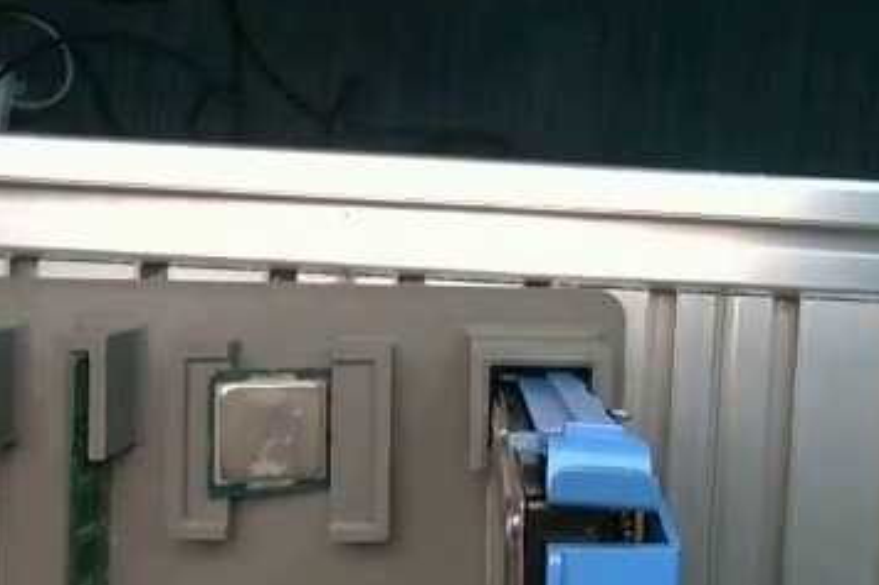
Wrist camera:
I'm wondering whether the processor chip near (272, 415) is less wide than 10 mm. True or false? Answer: false
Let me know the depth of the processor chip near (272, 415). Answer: It's 28.7 cm away.
